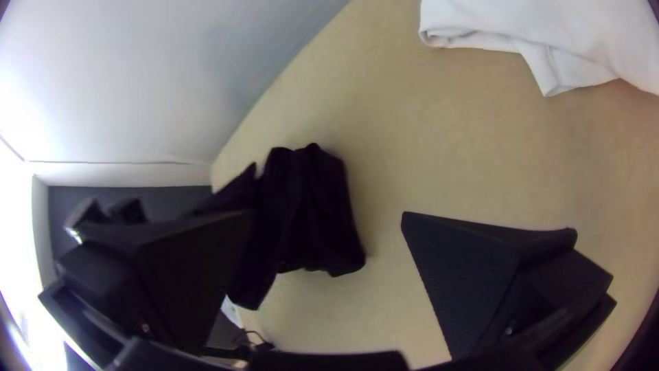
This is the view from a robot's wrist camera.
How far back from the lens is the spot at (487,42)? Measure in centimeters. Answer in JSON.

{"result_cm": 17.0}

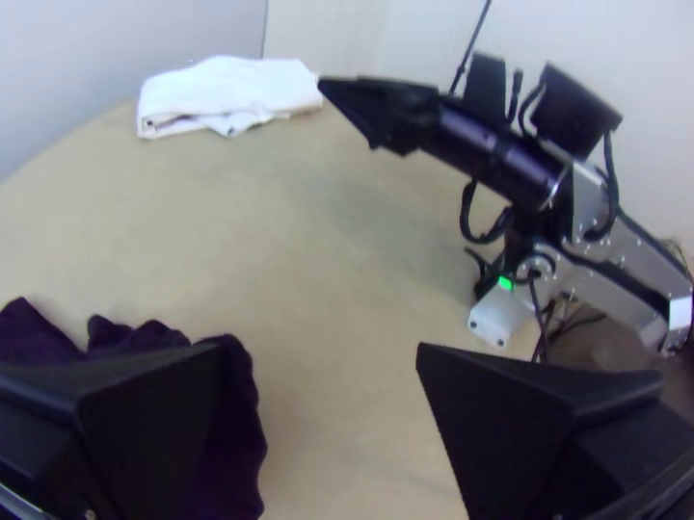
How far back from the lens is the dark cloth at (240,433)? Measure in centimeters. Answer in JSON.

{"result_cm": 21.6}

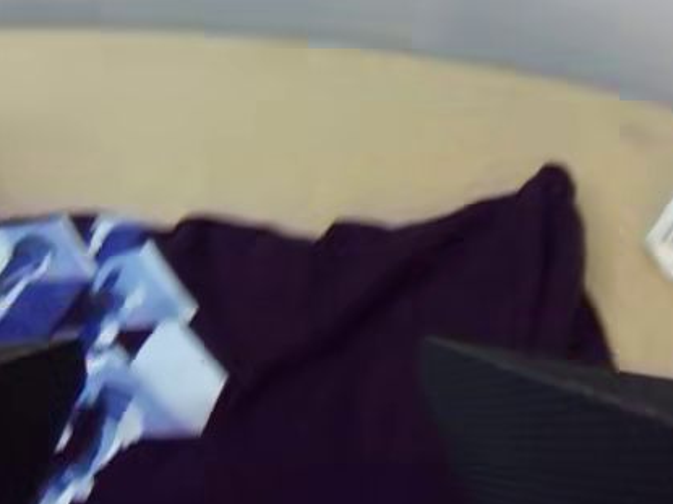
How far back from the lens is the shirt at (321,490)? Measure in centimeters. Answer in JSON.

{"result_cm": 26.6}

